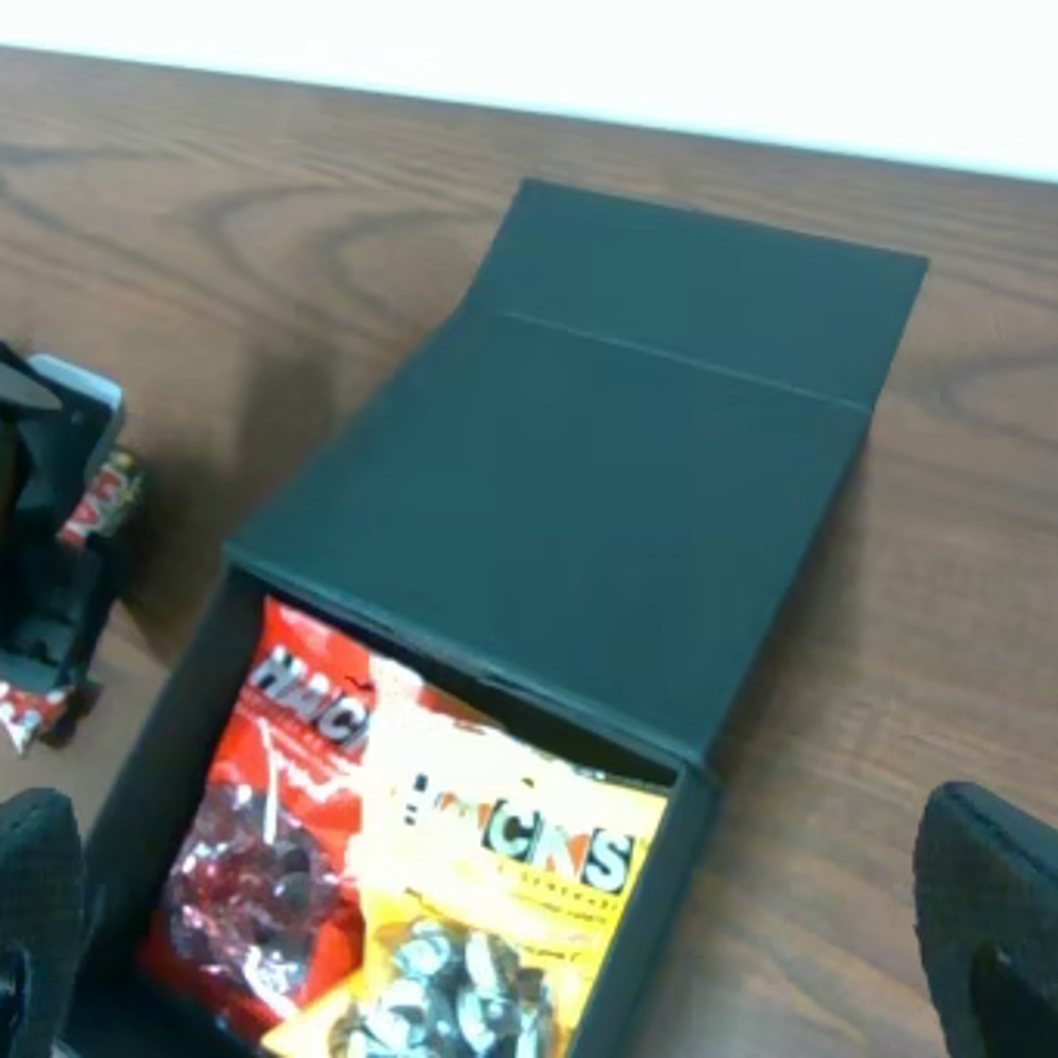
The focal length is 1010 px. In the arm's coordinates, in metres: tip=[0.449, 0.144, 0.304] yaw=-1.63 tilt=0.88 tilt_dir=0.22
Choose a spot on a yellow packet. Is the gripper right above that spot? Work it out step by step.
Yellow packet: at (497, 854)
Going straight down, the gripper lands at: (756, 916)
Offset right in the image ~ -0.082 m
Offset up in the image ~ 0.019 m
Image right, in the arm's axes = (cos(yaw), sin(yaw)) = (cos(-1.63), sin(-1.63)) = (-0.059, -0.998)
Image up, in the arm's axes = (-sin(yaw), cos(yaw)) = (0.998, -0.059)
Move = offset right * image right + offset up * image up = -0.082 * (-0.059, -0.998) + 0.019 * (0.998, -0.059) = (0.024, 0.081) m
Target = tip + move = (0.449, 0.144) + (0.024, 0.081) = (0.473, 0.225) m
Distance to move = sqrt(0.024**2 + 0.081**2) = 0.084 m
Lined up (within 0.02 m)? 0.084 >= 0.02, so no
